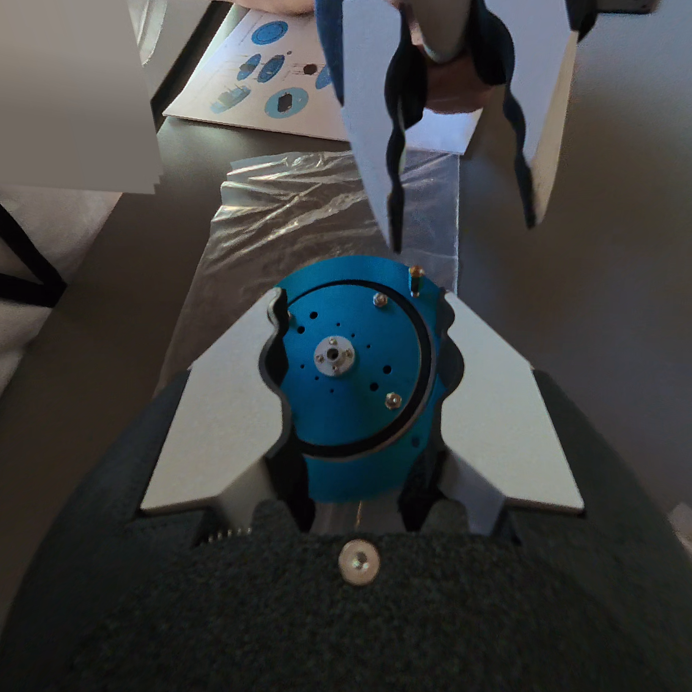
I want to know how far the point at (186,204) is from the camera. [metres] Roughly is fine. 0.27 m.
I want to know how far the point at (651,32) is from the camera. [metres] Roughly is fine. 0.22 m.
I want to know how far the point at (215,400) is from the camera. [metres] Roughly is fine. 0.08 m.
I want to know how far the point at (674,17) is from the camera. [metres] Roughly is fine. 0.22 m.
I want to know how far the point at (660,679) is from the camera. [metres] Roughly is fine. 0.04 m.
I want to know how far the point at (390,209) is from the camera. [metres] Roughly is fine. 0.14 m.
